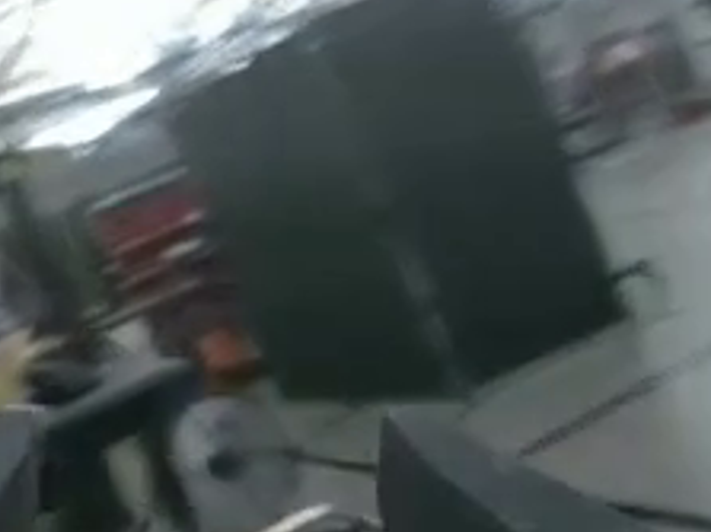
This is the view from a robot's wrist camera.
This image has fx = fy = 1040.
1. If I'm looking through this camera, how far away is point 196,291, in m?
4.74
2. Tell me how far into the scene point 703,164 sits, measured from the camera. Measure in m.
5.07
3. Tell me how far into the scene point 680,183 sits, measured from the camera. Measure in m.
5.07
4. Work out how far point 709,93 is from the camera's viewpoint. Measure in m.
5.02
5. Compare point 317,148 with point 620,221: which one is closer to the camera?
point 317,148
